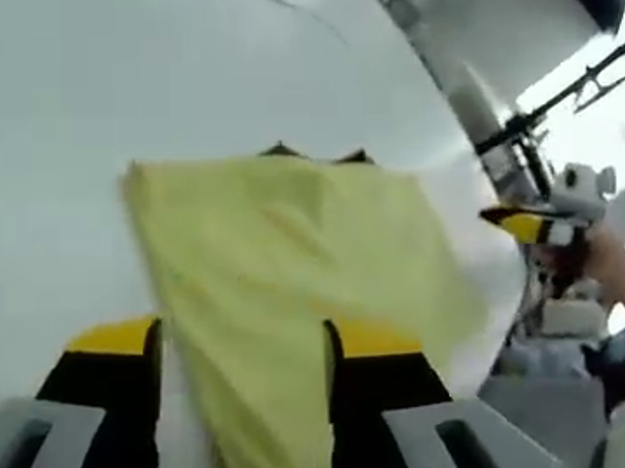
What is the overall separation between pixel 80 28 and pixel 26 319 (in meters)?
0.196

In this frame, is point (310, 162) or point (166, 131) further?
point (310, 162)

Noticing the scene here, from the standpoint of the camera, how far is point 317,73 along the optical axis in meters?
0.403

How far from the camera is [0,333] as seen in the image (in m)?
0.108

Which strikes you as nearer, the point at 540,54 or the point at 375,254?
the point at 375,254

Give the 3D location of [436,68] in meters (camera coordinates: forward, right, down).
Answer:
(4.436, 1.753, -2.109)

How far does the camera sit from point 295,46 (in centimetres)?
39.5

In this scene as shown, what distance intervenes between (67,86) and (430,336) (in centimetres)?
34.7

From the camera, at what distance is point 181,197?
19.7cm

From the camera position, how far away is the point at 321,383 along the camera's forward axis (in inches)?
8.31

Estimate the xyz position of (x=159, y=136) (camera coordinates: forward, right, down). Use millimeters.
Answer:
(208, -94, -59)

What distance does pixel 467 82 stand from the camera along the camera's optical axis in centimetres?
213.0

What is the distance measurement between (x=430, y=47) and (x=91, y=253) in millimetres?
5226

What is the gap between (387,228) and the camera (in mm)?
345

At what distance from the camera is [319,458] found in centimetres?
18.5

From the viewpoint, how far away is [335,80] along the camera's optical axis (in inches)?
16.85

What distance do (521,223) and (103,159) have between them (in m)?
0.380

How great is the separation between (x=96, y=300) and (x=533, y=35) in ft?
16.867

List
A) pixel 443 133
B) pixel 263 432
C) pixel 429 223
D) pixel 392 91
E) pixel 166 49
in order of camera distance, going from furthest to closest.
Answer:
pixel 443 133
pixel 392 91
pixel 429 223
pixel 166 49
pixel 263 432

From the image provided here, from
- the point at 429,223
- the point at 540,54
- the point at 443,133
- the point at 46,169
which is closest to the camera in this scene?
the point at 46,169

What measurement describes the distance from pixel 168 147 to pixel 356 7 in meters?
0.695

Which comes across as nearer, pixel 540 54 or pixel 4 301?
pixel 4 301

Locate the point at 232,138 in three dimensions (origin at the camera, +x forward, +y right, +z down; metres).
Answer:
(0.255, -0.057, -0.069)
